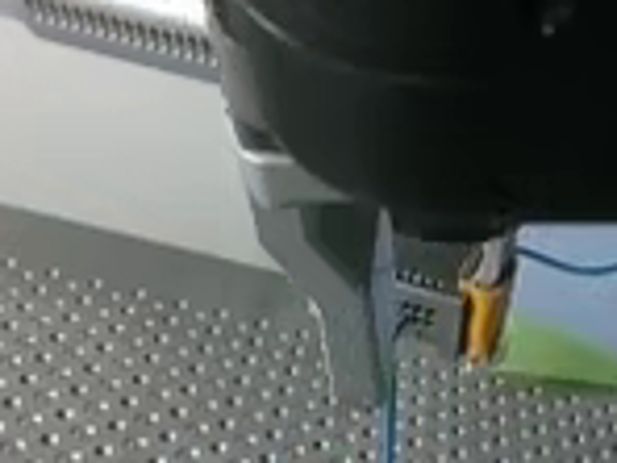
Tell me the distance from the viewpoint to the connector located at 427,314.
Maybe 40.1 centimetres.
Determine whether pixel 56,81 is positioned farther from the camera than pixel 535,460. Reply YES or NO.
YES
Which one is farther, camera-wise: pixel 189,410 or pixel 2,193?
Pixel 2,193 sits farther back.
Camera distance of pixel 502,406?
That's 60.4 centimetres.
Does the camera see pixel 156,214 at a greater distance than pixel 260,460? Reply YES or NO.
YES
